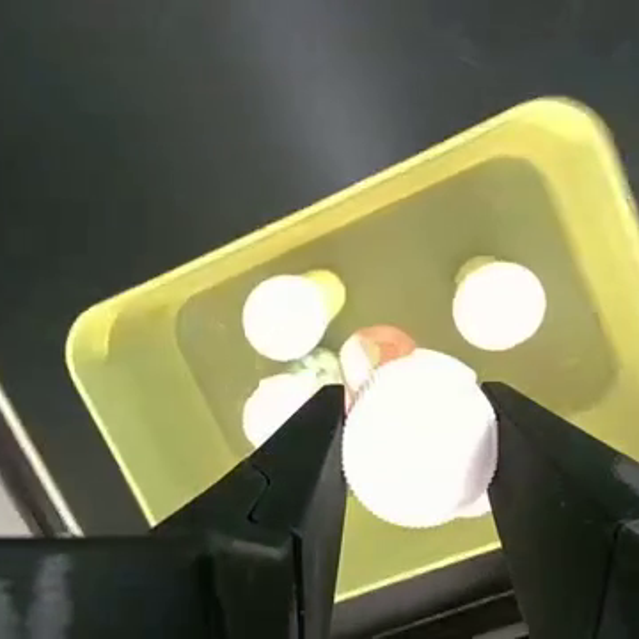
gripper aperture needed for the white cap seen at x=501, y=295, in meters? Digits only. 0.029
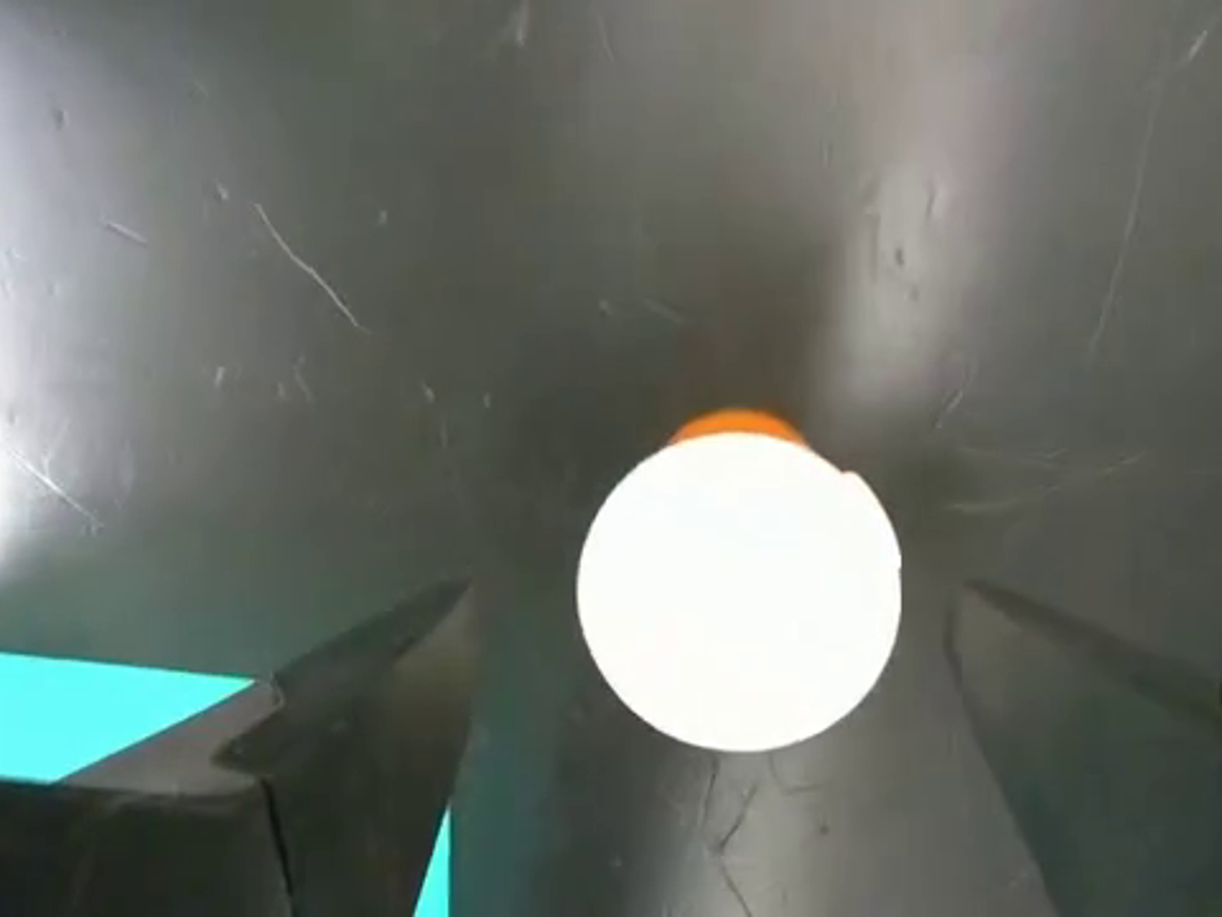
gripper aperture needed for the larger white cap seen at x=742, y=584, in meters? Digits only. 0.040
